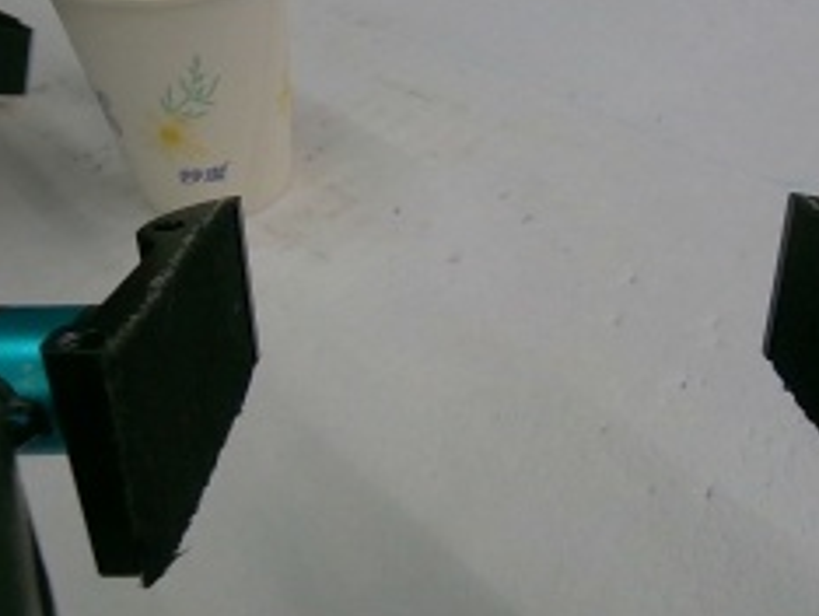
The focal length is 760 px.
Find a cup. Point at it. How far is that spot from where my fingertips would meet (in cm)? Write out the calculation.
Where the fingertips would meet: pixel (511, 330), depth ≈ 11.2 cm
Cup: pixel (173, 54), depth ≈ 20.8 cm
Forward = object depth - fingertip depth = 20.8 - 11.2 = 9.6 cm
Right of the fingertips ≈ -8.5 cm
Down from the fingertips ≈ -7.0 cm
Distance = sqrt(forward^2 + right^2 + down^2) = sqrt(9.6^2 + (-8.5)^2 + (-7.0)^2) = 14.6 cm
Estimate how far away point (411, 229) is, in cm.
25.3
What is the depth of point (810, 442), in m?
0.19
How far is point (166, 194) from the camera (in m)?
0.25
